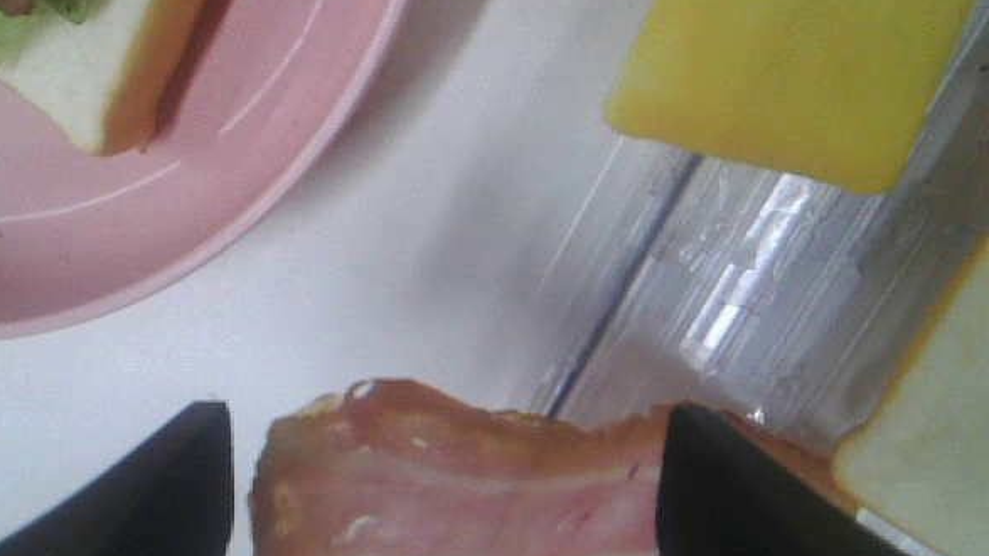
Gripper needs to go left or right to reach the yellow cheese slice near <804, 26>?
right
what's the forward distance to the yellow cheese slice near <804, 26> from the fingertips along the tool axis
approximately 1.9 cm
